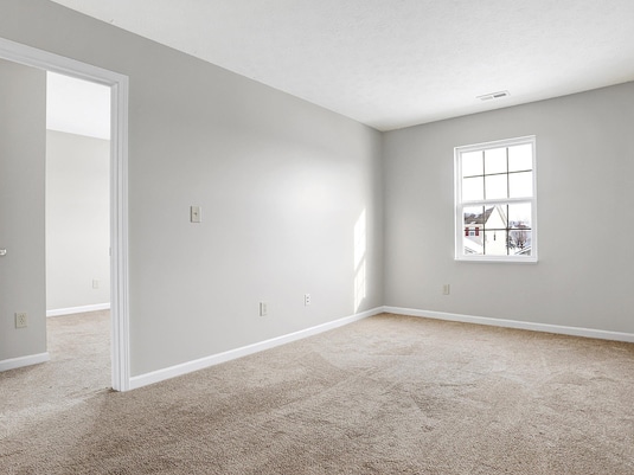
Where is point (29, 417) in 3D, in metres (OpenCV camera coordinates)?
(-1.67, 1.04, 2.40)

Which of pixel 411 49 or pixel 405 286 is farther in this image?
pixel 405 286

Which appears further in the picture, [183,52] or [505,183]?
[505,183]

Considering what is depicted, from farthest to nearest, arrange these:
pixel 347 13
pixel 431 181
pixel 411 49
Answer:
pixel 431 181 → pixel 411 49 → pixel 347 13

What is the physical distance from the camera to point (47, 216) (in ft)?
18.8

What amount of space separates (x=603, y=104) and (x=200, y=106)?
152 inches

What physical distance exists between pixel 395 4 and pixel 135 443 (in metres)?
2.92

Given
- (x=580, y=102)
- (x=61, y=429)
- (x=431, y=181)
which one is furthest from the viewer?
(x=431, y=181)

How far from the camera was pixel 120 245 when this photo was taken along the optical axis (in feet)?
9.12

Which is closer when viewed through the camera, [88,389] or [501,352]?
[88,389]

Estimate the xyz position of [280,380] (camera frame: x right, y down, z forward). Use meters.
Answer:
(-0.26, 1.04, 2.97)

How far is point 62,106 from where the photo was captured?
15.9ft

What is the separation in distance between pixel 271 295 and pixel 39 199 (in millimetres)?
2172

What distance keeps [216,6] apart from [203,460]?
8.51 feet

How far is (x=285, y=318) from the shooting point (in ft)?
13.4

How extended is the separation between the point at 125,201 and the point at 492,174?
4.02 m

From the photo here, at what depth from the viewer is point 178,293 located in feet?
10.3

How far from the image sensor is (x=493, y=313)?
4738 millimetres

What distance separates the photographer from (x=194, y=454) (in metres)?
1.96

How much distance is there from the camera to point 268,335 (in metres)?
3.88

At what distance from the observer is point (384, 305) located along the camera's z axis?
5.66m

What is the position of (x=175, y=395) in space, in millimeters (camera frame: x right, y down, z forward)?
(-928, 1037, 2714)

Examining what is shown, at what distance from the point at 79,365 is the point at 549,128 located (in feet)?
16.5
